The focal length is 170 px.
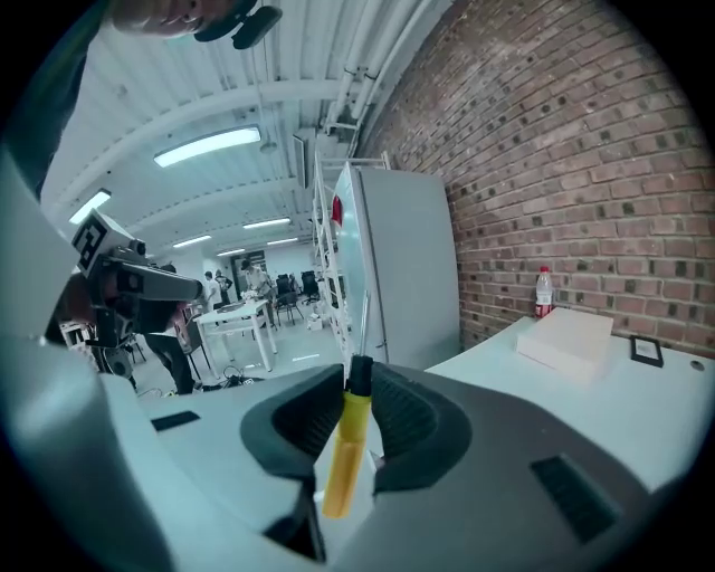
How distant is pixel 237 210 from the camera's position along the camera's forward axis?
3.314 meters

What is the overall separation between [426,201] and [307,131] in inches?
73.71

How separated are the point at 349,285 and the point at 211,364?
2.107 metres

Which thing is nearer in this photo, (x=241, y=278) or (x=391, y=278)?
(x=391, y=278)

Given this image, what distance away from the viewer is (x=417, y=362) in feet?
2.726

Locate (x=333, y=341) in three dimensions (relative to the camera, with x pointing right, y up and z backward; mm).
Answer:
(-329, -868, -2457)

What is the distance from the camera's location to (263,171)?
2405 millimetres

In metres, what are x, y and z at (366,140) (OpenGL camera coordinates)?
(0.139, 1.724, -1.677)

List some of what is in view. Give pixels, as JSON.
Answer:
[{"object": "screwdriver", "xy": [343, 453]}]

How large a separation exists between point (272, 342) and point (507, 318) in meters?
2.680

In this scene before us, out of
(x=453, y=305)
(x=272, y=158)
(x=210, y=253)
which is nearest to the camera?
(x=453, y=305)

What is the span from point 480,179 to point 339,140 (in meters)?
1.767

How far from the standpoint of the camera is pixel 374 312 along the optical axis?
73.8 centimetres

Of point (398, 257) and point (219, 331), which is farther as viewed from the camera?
point (219, 331)

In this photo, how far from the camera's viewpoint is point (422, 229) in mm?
787

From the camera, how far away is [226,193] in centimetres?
253.2

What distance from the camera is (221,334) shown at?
1701mm

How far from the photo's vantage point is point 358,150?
191.2cm
